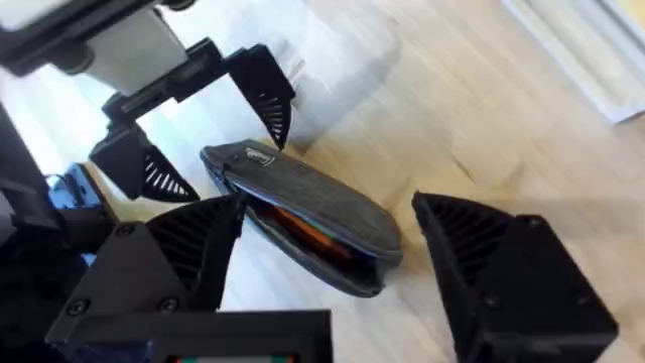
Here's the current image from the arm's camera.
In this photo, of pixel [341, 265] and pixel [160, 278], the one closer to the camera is pixel [160, 278].
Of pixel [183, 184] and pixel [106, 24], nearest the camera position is pixel [106, 24].
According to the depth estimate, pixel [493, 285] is 0.115 metres from the camera.
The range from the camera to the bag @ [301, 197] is 0.349 metres.
